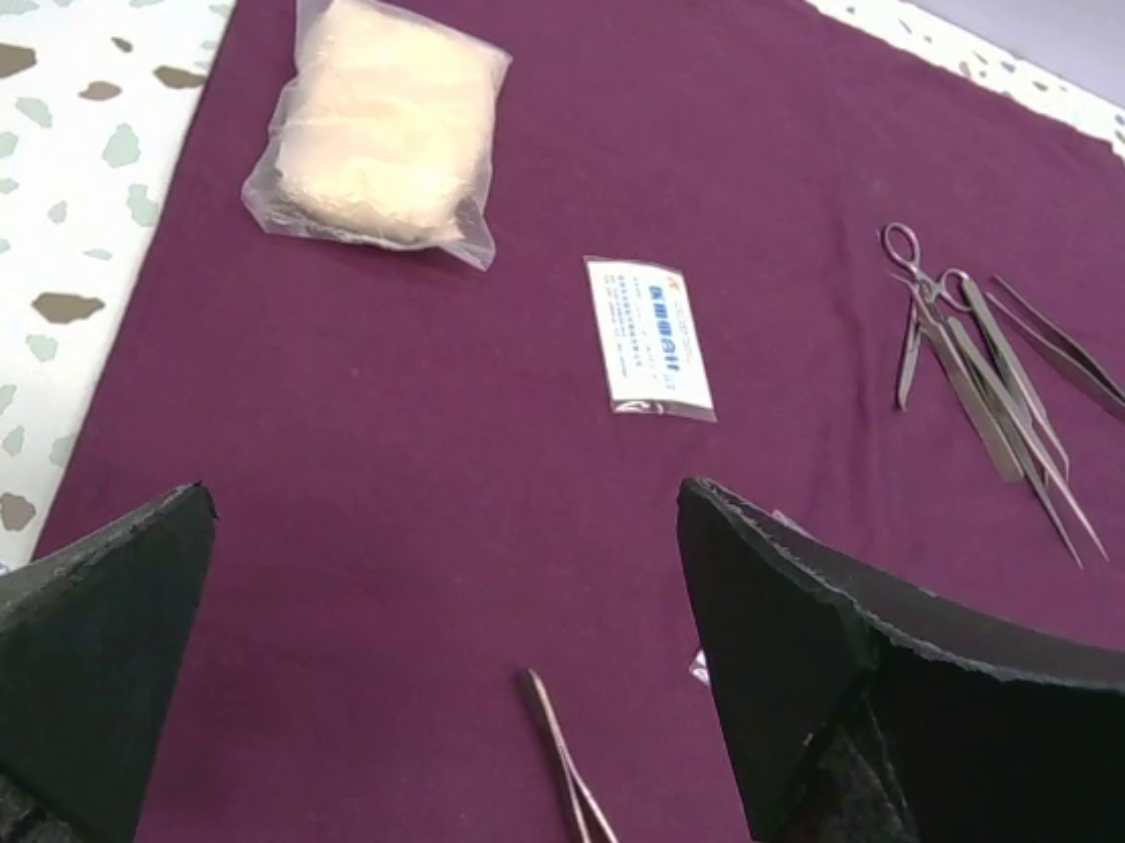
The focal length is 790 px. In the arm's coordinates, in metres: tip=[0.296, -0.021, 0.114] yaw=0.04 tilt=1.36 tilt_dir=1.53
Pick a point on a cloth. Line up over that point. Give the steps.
Cloth: pixel (446, 519)
Spot straight below the gripper: (336, 605)
Error right in the picture ≈ 0.033 m
Error up in the picture ≈ 0.030 m
Picture right, in the arm's axes = (cos(yaw), sin(yaw)) = (cos(0.04), sin(0.04)) = (0.999, 0.040)
Picture up, in the arm's axes = (-sin(yaw), cos(yaw)) = (-0.040, 0.999)
Move = error right · picture right + error up · picture up = 0.033 · (0.999, 0.040) + 0.030 · (-0.040, 0.999) = (0.032, 0.031) m
New position = tip + move = (0.296, -0.021) + (0.032, 0.031) = (0.328, 0.010) m
Distance to move = √(0.032² + 0.031²) = 0.045 m
Lined up to begin with (within 0.02 m)? 0.045 ≥ 0.02, so no
